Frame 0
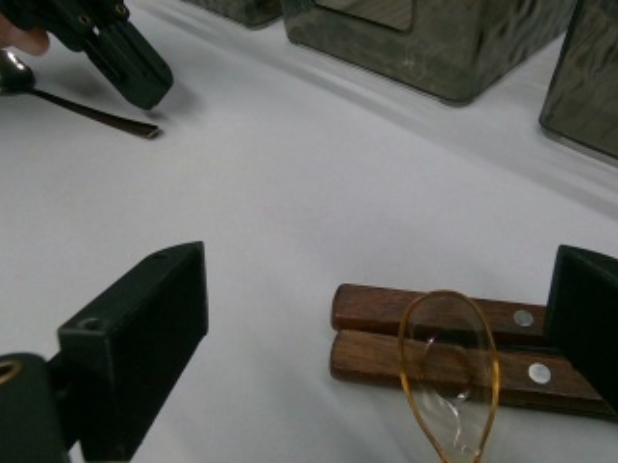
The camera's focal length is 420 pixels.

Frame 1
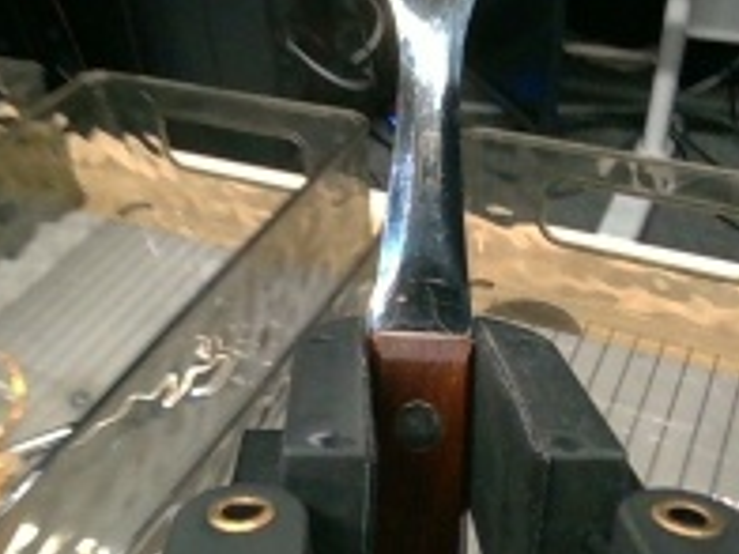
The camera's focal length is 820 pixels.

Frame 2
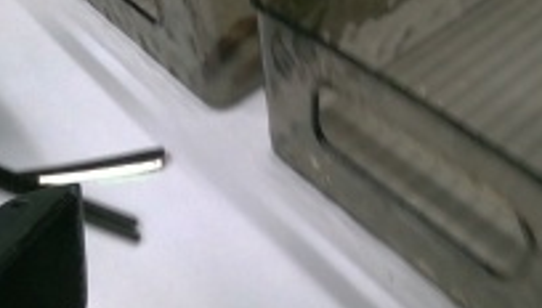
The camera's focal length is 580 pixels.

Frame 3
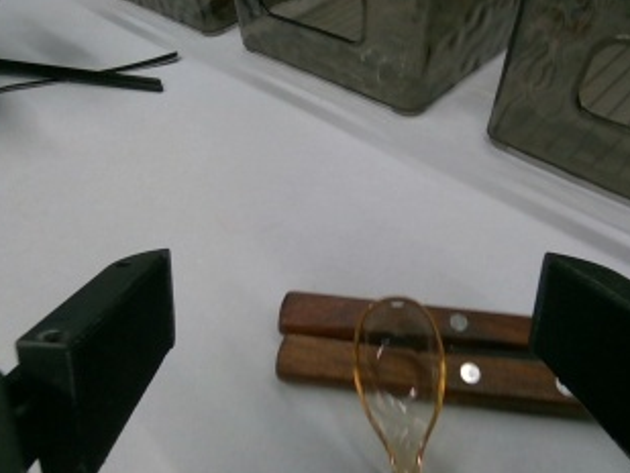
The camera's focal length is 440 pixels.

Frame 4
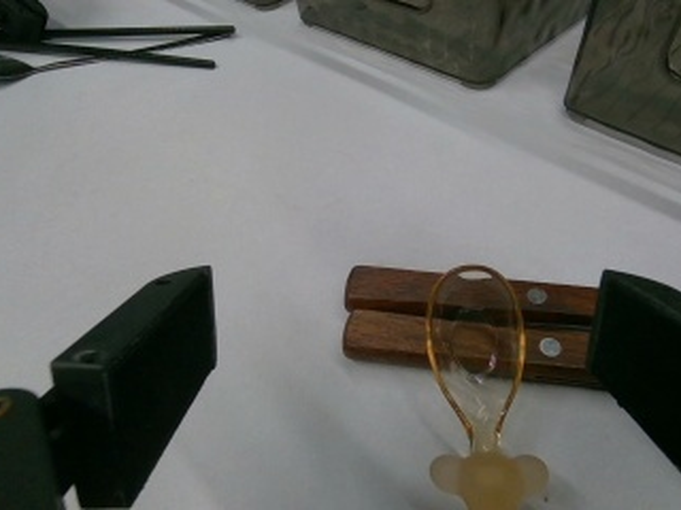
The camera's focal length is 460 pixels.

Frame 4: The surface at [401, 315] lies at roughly 147mm from the camera.
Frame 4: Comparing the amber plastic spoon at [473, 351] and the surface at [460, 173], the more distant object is the surface at [460, 173].
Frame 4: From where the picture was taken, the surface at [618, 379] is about 85mm away.
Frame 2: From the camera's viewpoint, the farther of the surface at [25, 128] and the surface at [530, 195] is the surface at [25, 128].
